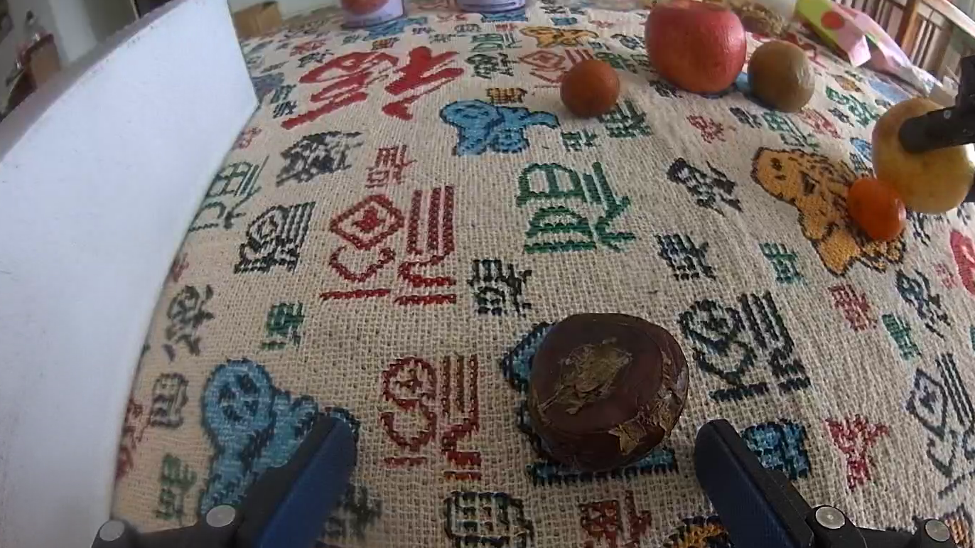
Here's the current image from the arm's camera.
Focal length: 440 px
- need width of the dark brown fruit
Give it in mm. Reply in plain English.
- From the image, the width of the dark brown fruit is estimated at 39 mm.
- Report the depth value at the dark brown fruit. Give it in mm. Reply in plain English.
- The z-distance from the camera to the dark brown fruit is 98 mm.
